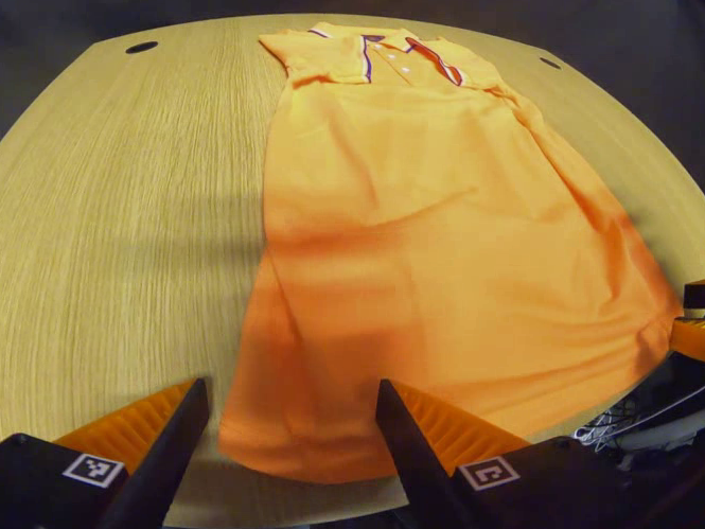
(1) Can you tell if the spot at pixel (536, 120) is closer to the camera than the spot at pixel (473, 359)? Reply YES or NO.
Solution: NO
(2) am i right that the spot at pixel (38, 97) is further from camera than the spot at pixel (118, 251)
Reply YES or NO.
Solution: YES
(3) Distance of the spot at pixel (15, 294) from the lens?
Solution: 5.6 inches
